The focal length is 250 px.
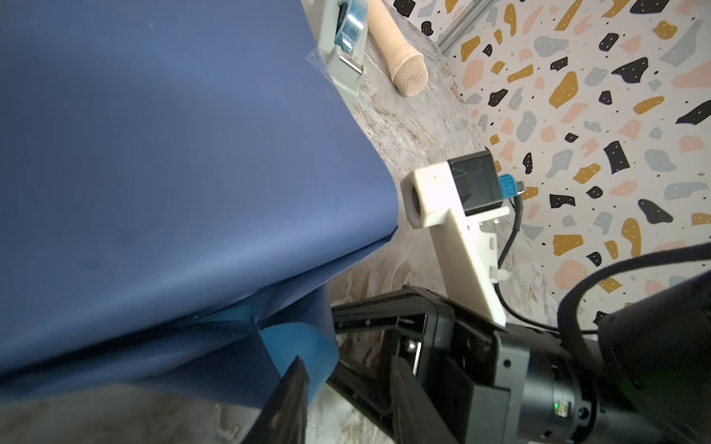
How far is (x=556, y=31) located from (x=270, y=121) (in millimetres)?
714

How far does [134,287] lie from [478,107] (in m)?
0.753

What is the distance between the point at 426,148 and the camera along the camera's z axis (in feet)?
1.199

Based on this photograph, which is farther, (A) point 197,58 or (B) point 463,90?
(B) point 463,90

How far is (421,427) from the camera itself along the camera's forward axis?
61mm

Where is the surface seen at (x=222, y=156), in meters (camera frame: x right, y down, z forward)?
(-0.039, -0.022, 0.076)

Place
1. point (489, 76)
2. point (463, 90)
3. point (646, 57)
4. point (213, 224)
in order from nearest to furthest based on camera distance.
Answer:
point (213, 224), point (646, 57), point (489, 76), point (463, 90)

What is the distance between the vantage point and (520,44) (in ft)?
1.836

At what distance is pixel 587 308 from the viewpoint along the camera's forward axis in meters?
0.505

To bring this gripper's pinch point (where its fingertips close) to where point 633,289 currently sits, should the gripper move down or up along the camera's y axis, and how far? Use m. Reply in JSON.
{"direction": "down", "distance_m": 0.042}

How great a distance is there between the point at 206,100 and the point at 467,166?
121 millimetres

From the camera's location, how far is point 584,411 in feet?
0.396

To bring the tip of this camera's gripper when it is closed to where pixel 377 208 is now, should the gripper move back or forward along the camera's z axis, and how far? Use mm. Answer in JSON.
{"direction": "forward", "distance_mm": 19}

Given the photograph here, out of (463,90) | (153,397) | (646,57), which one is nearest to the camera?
(153,397)

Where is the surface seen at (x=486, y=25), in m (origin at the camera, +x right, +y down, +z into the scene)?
(0.333, -0.478, 0.606)

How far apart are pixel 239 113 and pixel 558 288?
0.681m

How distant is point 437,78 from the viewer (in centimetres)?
52.1

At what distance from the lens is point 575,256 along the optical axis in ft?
1.684

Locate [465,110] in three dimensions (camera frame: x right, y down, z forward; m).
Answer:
(0.261, -0.263, 0.564)

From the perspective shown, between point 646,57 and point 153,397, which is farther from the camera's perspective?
point 646,57

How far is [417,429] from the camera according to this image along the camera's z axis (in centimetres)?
6.1

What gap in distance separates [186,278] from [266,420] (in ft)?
0.133

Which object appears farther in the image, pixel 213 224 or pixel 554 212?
pixel 554 212

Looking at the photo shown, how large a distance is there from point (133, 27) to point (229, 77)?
26 mm

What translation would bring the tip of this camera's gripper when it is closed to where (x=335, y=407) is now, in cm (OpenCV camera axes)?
(-0.8, 4.7, 5.7)

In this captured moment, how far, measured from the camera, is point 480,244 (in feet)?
0.467

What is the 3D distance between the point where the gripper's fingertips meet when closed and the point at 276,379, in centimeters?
3.1
